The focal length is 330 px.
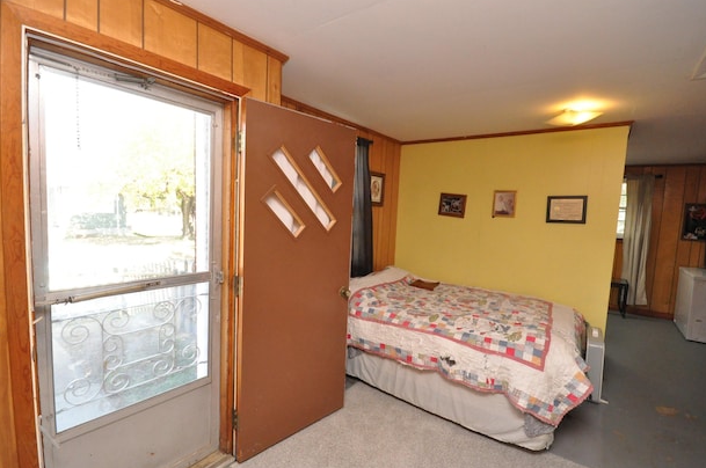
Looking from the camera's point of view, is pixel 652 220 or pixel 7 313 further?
pixel 652 220

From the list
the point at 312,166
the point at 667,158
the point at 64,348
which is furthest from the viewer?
the point at 667,158

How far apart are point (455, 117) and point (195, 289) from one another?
8.72ft

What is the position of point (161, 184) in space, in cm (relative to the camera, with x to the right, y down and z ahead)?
(-99, -25, 172)

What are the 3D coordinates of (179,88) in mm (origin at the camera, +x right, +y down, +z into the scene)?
(-864, -723, 1649)

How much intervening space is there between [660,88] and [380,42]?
1.96 m

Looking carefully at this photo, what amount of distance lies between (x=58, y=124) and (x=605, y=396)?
13.2ft

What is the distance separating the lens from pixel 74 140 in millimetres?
1400

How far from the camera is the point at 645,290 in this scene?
5.04 metres

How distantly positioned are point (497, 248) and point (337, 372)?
2323 millimetres

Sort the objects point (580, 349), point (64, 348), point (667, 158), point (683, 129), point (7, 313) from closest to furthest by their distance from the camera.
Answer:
point (7, 313)
point (64, 348)
point (580, 349)
point (683, 129)
point (667, 158)

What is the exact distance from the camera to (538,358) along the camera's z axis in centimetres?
205

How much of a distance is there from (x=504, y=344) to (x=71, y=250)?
2.44 m

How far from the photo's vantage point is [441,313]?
8.80ft

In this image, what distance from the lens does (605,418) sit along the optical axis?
7.91ft

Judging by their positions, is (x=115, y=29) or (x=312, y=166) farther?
(x=312, y=166)

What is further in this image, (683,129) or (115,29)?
(683,129)

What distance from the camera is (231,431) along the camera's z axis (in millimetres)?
1935

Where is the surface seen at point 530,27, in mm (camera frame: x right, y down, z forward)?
(849, -990, 1553)

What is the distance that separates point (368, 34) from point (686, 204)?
5.82 metres

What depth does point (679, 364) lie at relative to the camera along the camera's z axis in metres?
3.37

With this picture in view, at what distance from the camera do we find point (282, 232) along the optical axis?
1.98 m

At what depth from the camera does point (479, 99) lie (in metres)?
2.57
